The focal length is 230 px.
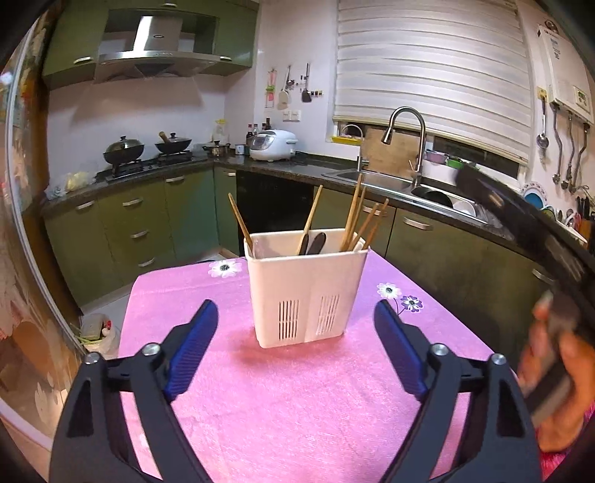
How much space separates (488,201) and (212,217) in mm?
1806

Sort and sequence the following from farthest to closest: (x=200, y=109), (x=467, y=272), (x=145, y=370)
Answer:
(x=200, y=109)
(x=467, y=272)
(x=145, y=370)

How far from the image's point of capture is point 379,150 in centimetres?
129.0

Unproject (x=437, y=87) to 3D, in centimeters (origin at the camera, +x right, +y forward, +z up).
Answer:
(87.6, 95.8, 96.9)

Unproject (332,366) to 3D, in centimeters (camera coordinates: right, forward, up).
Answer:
(5.1, 28.5, -17.1)

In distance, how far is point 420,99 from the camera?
1065 millimetres

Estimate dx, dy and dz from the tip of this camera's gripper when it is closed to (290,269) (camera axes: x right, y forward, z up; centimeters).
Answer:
(-0.5, 11.3, 0.7)

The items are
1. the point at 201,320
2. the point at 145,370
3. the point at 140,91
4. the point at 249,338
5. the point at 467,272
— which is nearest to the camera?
the point at 145,370

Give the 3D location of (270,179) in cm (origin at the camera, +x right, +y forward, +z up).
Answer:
(-14.1, 123.0, 35.8)

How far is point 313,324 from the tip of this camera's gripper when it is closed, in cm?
18.8

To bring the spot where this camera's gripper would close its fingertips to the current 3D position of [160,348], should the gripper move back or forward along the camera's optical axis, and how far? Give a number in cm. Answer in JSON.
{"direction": "back", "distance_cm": 6.0}

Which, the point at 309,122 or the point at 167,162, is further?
the point at 309,122

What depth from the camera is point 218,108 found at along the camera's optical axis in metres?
1.900

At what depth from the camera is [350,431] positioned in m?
0.196

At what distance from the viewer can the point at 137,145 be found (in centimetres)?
117.3

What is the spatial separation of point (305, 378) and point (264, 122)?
1974 mm

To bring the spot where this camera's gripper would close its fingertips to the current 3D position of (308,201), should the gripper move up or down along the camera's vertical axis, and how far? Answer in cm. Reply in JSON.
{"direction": "up", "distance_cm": 24.4}

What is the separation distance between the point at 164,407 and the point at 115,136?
2.032 m

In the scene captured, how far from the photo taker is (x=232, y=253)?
5.870ft

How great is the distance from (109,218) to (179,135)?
41.43 inches

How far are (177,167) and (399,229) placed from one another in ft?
4.500

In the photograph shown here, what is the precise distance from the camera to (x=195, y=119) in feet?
5.761

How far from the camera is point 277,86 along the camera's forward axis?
1595mm

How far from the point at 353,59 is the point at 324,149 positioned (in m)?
0.758

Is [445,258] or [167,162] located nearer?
[445,258]

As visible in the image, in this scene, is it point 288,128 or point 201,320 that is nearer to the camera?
point 201,320

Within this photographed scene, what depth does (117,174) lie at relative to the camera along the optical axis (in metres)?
1.138
